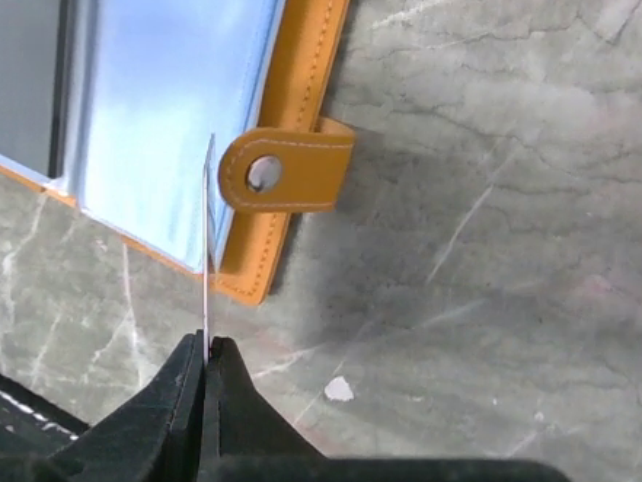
From the viewpoint, point (13, 21) is farther than point (421, 160) by approximately 0.034 m.
The difference in camera distance, point (325, 79) minus point (628, 58), is 0.023 m.
Of the two, point (440, 280) and point (22, 268), the farther is point (22, 268).
The distance between the lens and point (310, 287) is 0.199 m.
The Euclidean distance from point (13, 21) to point (628, 58) measures 0.184 m.
